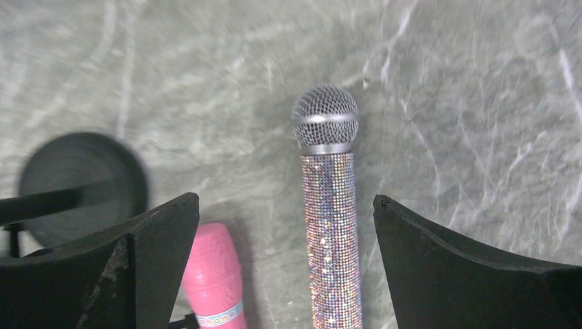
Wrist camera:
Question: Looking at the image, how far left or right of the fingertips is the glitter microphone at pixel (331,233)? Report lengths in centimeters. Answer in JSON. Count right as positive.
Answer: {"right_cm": 3.1}

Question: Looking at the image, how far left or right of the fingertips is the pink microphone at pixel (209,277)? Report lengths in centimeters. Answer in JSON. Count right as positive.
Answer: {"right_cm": -5.7}

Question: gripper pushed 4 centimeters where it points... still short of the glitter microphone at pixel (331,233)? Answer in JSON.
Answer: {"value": false}

